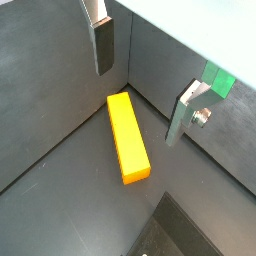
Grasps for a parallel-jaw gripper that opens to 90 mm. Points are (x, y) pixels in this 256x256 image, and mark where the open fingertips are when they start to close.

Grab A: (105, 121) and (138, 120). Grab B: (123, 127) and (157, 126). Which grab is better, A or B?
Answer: A

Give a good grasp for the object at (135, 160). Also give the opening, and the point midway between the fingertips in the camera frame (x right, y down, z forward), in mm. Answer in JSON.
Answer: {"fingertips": [[109, 141], [141, 132]], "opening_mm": 71, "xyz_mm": [2, 12, 333]}

